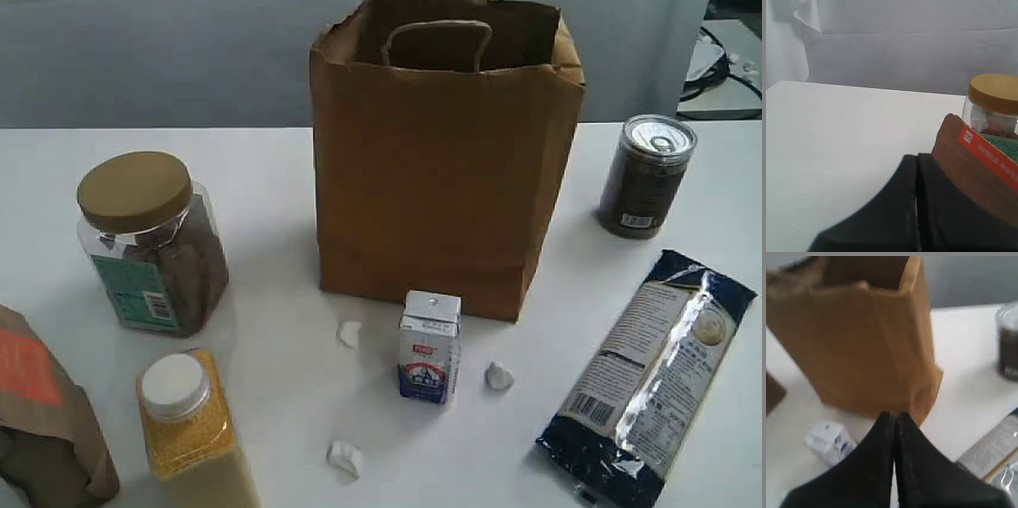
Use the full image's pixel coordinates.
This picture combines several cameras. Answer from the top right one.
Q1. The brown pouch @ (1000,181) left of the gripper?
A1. No

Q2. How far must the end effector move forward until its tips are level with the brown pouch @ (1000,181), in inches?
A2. Approx. 4.0 in

